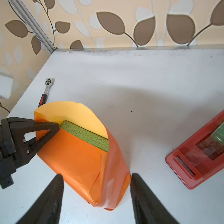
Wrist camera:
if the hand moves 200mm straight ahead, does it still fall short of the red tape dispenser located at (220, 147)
No
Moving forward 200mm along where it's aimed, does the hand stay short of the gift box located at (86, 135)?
No
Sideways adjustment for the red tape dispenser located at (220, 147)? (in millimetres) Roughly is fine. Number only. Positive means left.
-192
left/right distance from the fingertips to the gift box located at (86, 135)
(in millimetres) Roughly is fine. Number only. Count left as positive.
16
